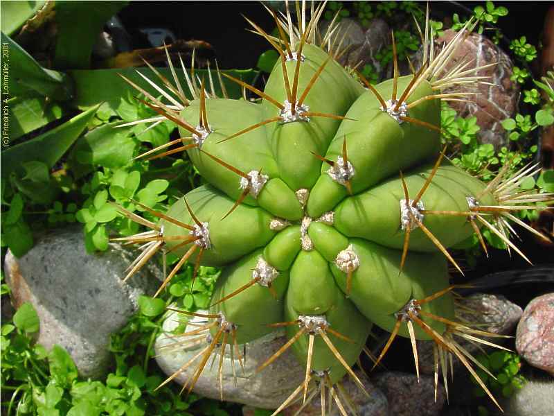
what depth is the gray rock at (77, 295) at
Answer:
Roughly 16.3 in.
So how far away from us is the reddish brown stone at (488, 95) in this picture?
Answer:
Roughly 16.7 in.
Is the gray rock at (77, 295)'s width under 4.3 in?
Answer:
Yep.
